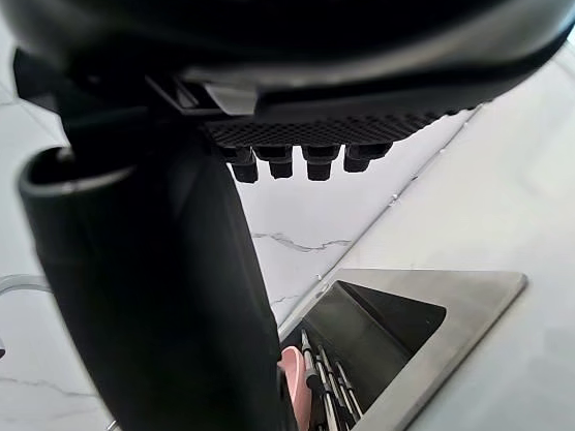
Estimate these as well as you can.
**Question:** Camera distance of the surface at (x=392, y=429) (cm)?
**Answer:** 10.9 cm

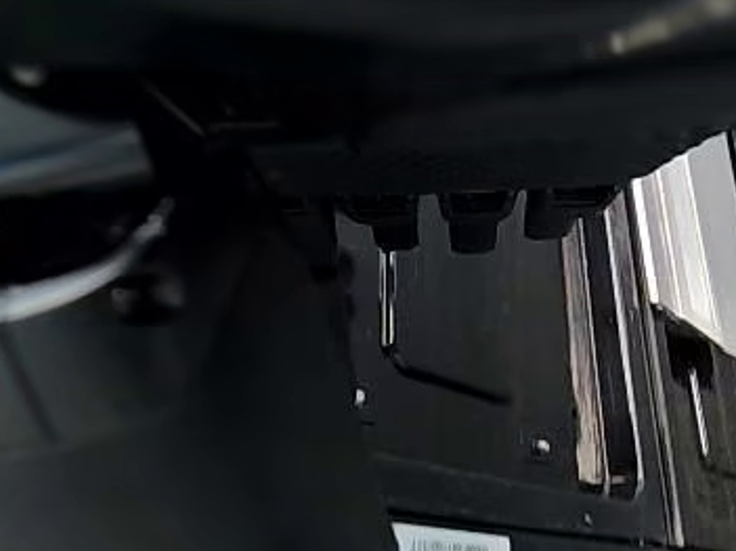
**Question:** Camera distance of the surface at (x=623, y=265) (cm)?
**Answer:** 32.2 cm

